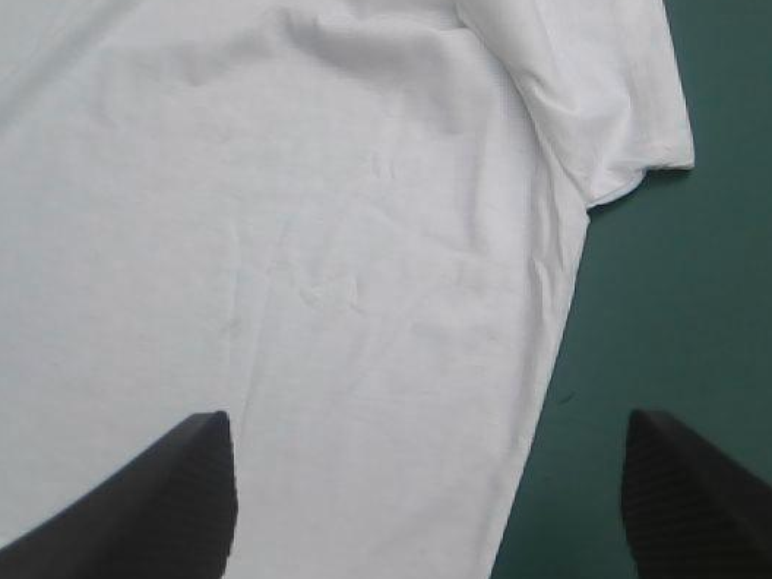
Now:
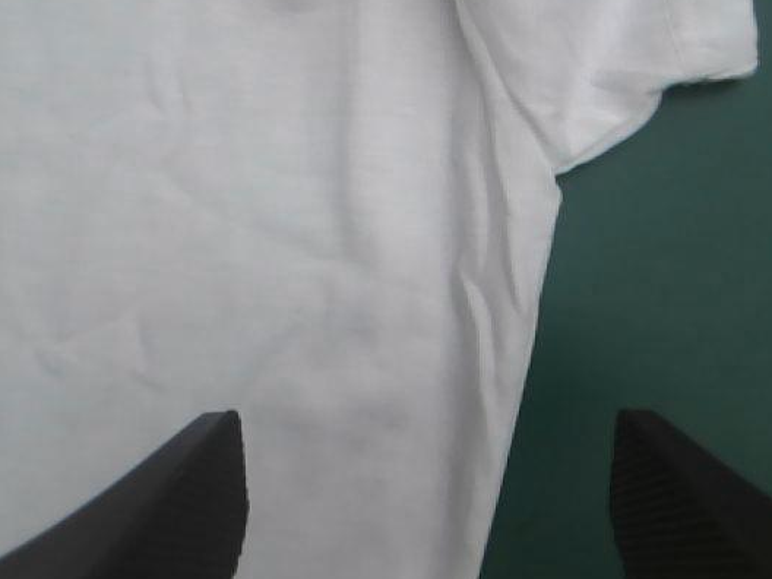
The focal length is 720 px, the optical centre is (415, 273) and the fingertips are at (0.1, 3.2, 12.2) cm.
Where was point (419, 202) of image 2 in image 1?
[512, 222]
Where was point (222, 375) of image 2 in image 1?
[399, 308]
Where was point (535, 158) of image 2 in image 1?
[575, 198]
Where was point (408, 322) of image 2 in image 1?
[503, 284]
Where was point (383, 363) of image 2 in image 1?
[489, 305]
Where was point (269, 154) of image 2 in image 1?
[434, 199]
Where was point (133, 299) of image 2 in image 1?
[356, 267]
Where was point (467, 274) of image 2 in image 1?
[537, 258]
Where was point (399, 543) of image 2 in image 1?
[493, 401]
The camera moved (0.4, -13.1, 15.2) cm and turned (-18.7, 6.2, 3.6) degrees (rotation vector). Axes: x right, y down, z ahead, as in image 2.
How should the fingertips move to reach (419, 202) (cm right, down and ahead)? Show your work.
Same point in image 1: (512, 222)
Lens distortion: small
Without the rotation = (512, 222) rotated by (18.7, -6.2, -3.6) degrees = (426, -32)
Shift in y = -32 - 202 = -234 px
Pixels from centre = -32 - 273 = -305 px
Depth = (focal length · move down - pixels from centre · move ahead) / shift = (720 · (-13.1) - (-305) · 15.2) / (-234) = (-9432 - (-4636)) / (-234) = -4796 / (-234) = 20.5 cm
Right of the camera = (x - centre x) · depth / focal length = (419 - 415) · 20.5 / 720 = 0.1 cm
Down from the camera = (y - centre y) · depth / focal length = (202 - 273) · 20.5 / 720 = -2.0 cm
From the fingertips = (right, down, depth) - fingertips = (0.1, -2.0, 20.5) - (0.1, 3.2, 12.2) = (0.0, -5.2, 8.3) cm
Is that point where the fingertips would close? no
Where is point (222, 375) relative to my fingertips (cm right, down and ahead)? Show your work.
Same point in image 1: (399, 308)
Lens distortion: small
Without the rotation = (399, 308) rotated by (18.7, -6.2, -3.6) degrees = (312, 70)
Shift in y = 70 - 375 = -305 px
Pixels from centre = 70 - 273 = -203 px
Depth = (focal length · move down - pixels from centre · move ahead) / shift = (720 · (-13.1) - (-203) · 15.2) / (-305) = (-9432 - (-3085.6)) / (-305) = -6346.4 / (-305) = 20.8 cm
Right of the camera = (x - centre x) · depth / focal length = (222 - 415) · 20.8 / 720 = -5.6 cm
Down from the camera = (y - centre y) · depth / focal length = (375 - 273) · 20.8 / 720 = 2.9 cm
From the fingertips = (right, down, depth) - fingertips = (-5.6, 2.9, 20.8) - (0.1, 3.2, 12.2) = (-5.7, -0.3, 8.6) cm
Is that point where the fingertips would close? no
